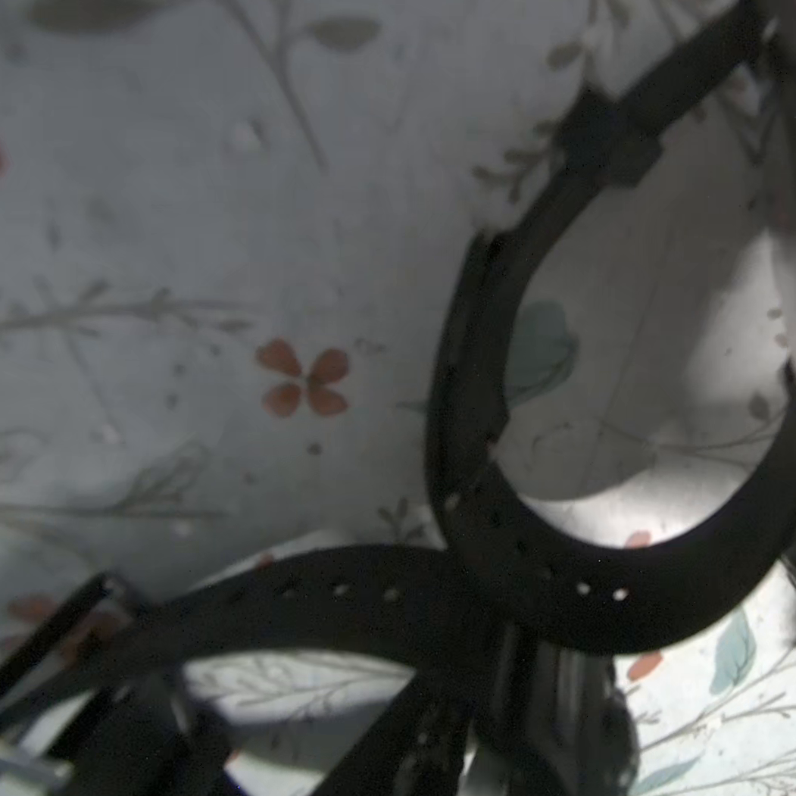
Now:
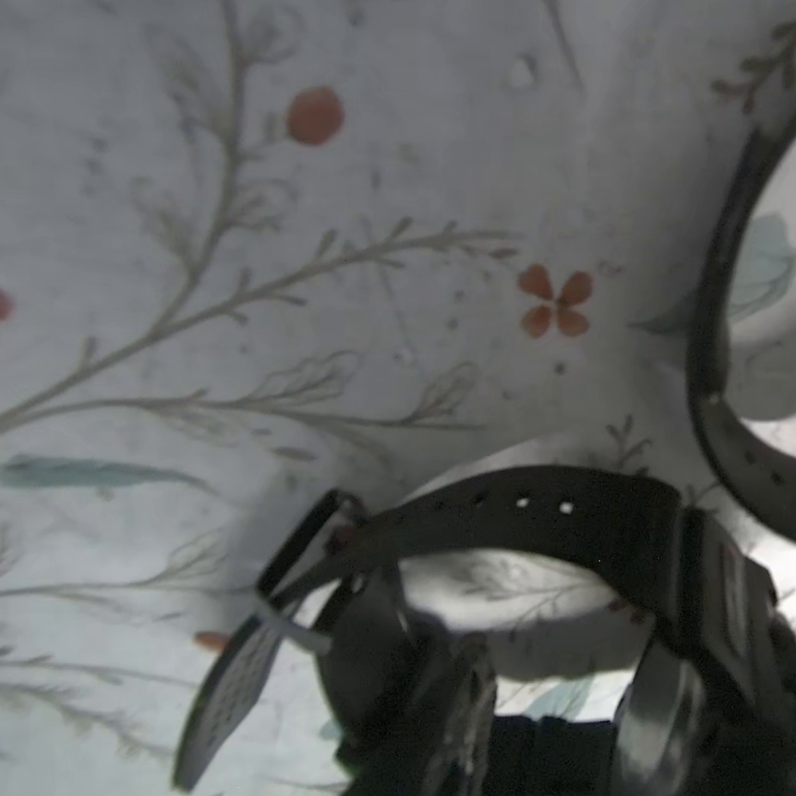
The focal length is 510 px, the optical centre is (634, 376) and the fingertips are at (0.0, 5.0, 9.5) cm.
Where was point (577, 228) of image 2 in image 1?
[327, 303]
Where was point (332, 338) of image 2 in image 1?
out of view
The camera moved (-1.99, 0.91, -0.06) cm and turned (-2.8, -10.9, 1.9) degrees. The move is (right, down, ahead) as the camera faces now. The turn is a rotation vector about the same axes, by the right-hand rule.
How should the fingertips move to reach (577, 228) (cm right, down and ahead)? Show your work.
Same point in image 1: (327, 303)
Lens distortion: small
Without the rotation = (327, 303) rotated by (2.8, 10.9, -1.9) degrees = (443, 293)
Shift in x = 443 - 577 = -134 px
Pixels from centre = 443 - 634 = -191 px
Depth = (focal length * move right - pixels from centre * move ahead) / shift = (510 * (-1.99) - (-191) * (-0.06)) / (-134) = (-1014.9 - 11.46) / (-134) = -1026.36 / (-134) = 7.7 cm
Right of the camera = (x - centre x) * depth / focal length = (577 - 634) * 7.7 / 510 = -0.9 cm
Down from the camera = (y - centre y) * depth / focal length = (228 - 376) * 7.7 / 510 = -2.2 cm
From the fingertips = (right, down, depth) - fingertips = (-0.9, -2.2, 7.7) - (0.0, 5.0, 9.5) = (-0.9, -7.2, -1.8) cm
Would the fingertips close on that exact spot? no
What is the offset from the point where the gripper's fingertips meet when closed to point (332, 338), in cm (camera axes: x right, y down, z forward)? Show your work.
Same point in image 1: out of view, so can't triangulate
Depth by eye ≈ 7.9 cm
Right of the camera = (x - centre x) * depth / focal length = (332 - 634) * 7.9 / 510 = -4.7 cm
Down from the camera = (y - centre y) * depth / focal length = (338 - 376) * 7.9 / 510 = -0.6 cm
From the fingertips = (right, down, depth) - fingertips = (-4.7, -0.6, 7.9) - (0.0, 5.0, 9.5) = (-4.7, -5.6, -1.6) cm
Would the fingertips close on that exact spot? no
